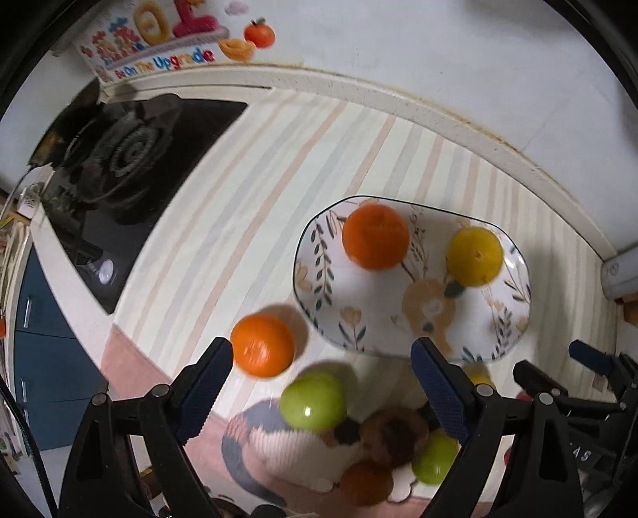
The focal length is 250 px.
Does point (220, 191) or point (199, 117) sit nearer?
point (220, 191)

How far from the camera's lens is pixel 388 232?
0.21 m

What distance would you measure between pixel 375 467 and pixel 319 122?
439 mm

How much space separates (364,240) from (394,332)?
9.7cm

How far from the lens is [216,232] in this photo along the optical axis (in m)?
0.28

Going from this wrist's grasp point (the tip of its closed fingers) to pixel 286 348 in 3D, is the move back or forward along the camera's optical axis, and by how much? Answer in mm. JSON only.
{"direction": "forward", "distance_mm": 73}

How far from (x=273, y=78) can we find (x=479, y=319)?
484mm

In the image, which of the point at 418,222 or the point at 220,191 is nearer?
the point at 418,222

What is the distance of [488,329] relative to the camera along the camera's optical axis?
226 millimetres

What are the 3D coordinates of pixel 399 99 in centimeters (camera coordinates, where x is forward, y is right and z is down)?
(28.3, 11.7, -25.3)

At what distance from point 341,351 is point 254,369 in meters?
0.09

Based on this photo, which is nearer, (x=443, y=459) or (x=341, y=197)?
(x=443, y=459)

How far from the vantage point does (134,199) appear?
11.61 inches

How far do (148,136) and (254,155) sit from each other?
233 mm

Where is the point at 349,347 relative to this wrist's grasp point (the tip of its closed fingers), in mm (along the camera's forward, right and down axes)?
(82, 27, 35)

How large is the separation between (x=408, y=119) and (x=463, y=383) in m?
0.38

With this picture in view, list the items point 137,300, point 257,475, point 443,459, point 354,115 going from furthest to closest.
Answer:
point 354,115, point 137,300, point 257,475, point 443,459

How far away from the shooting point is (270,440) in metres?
0.22

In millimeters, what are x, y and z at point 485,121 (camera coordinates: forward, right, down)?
(244, 238, -215)

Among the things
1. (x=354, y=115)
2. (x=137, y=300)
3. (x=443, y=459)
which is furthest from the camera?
(x=354, y=115)

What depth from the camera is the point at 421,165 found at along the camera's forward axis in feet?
0.96

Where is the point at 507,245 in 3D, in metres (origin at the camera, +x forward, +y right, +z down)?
(0.233, 0.228, -0.031)

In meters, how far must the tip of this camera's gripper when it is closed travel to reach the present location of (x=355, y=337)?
0.10

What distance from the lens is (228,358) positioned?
104 millimetres

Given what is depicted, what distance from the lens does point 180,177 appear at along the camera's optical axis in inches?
11.95

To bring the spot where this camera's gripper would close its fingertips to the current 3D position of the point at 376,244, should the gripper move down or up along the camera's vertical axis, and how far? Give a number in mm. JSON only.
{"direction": "up", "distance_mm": 58}

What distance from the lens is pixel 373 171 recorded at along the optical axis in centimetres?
29.2
